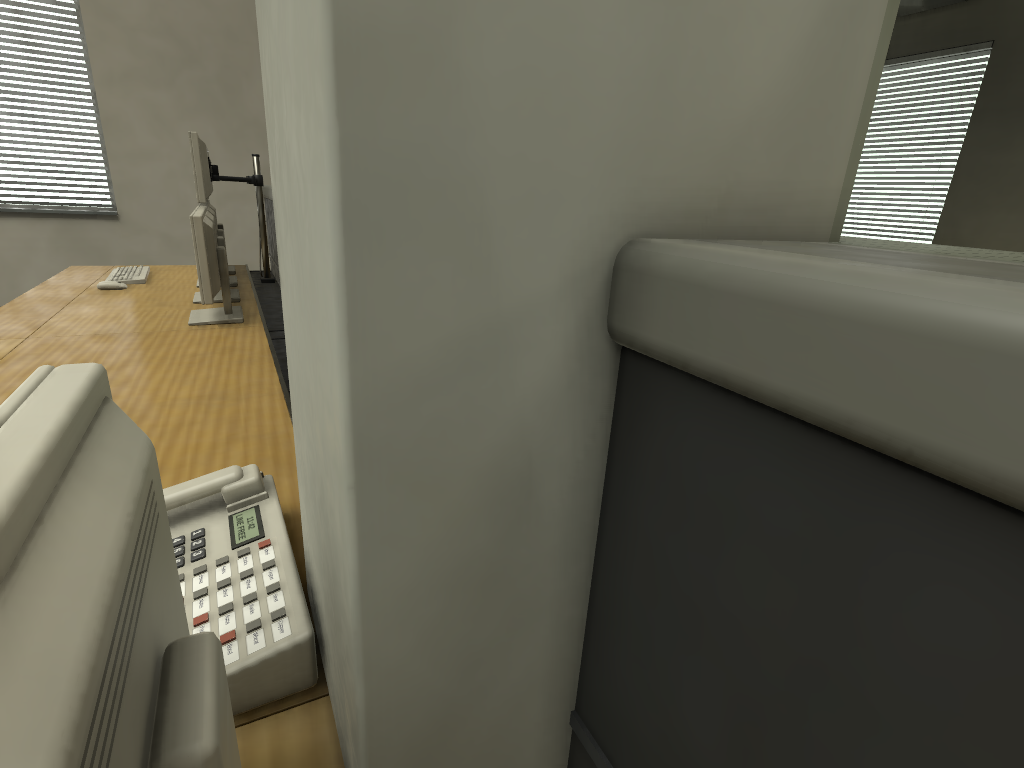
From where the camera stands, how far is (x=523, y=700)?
17.08 inches

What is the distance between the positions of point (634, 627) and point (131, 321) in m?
2.148

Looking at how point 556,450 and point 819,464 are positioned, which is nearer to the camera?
point 819,464

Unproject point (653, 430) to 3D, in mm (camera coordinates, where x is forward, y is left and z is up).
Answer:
(340, -91, -30)

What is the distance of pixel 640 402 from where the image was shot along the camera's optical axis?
1.144 feet

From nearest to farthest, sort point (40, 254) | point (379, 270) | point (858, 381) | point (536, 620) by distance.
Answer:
point (858, 381), point (379, 270), point (536, 620), point (40, 254)

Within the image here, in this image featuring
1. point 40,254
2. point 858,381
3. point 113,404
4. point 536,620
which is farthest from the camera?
point 40,254

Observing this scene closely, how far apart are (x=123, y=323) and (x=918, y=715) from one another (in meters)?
2.291

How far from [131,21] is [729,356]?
18.928 feet

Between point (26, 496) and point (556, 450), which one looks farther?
point (556, 450)

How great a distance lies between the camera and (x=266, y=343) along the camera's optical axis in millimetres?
1744

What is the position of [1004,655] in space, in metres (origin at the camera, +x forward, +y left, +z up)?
(0.189, -0.175, -0.096)

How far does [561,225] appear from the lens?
0.309 m

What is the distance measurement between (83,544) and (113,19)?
569.5 centimetres

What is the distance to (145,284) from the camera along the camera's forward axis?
2564 mm

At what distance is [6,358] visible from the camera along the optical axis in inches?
57.79

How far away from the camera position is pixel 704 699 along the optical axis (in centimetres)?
32.5

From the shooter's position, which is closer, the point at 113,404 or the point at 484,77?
the point at 484,77

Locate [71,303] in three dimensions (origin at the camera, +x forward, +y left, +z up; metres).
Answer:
(2.115, 1.754, 0.321)

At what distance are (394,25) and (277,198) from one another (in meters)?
0.293

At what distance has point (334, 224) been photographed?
25.5 centimetres

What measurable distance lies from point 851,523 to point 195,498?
774mm

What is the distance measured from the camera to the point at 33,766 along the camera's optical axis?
146 millimetres
